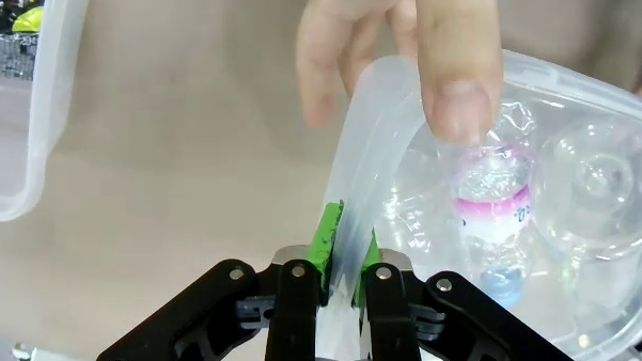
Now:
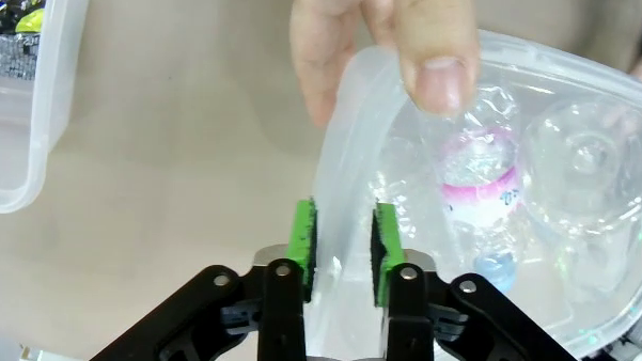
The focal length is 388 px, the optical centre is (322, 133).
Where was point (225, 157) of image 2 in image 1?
[228, 162]
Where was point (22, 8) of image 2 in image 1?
[20, 5]
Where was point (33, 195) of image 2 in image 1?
[31, 204]
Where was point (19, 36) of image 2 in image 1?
[16, 36]
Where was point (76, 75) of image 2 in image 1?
[75, 74]
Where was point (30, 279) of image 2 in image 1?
[27, 278]
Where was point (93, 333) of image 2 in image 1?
[90, 333]
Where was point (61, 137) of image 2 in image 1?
[59, 137]
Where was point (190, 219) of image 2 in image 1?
[191, 223]
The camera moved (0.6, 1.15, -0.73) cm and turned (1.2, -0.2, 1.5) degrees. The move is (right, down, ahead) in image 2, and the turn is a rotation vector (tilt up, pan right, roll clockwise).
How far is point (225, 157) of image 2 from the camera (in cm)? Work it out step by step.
In image 1: (228, 162)
Lens distortion: small
With the camera's turn undone = (228, 162) rotated by (-1.2, 0.2, -1.5) degrees = (230, 173)
Disparity in y = 173 - 157 = 16 px
Pixels from centre = 173 - 133 = 40 px
Depth = (focal length * move down - pixels from centre * move ahead) / disparity = (388 * 1.15 - 40 * (-0.73)) / 16 = (446.2 - (-29.2)) / 16 = 475.4 / 16 = 29.7 cm
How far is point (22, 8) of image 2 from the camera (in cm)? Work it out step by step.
In image 1: (20, 5)
Lens distortion: too large to triangulate
Estimated depth: about 20.1 cm
